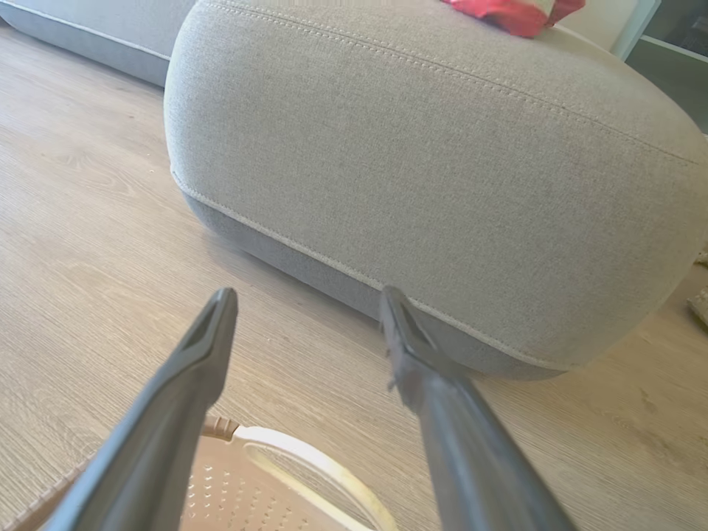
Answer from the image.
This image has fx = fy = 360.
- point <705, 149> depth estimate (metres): 0.299
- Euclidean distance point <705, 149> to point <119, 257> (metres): 0.660
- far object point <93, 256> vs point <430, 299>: point <93, 256>
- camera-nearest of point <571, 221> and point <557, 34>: point <571, 221>
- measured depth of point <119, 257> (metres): 0.498
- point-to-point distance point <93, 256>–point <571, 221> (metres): 0.581
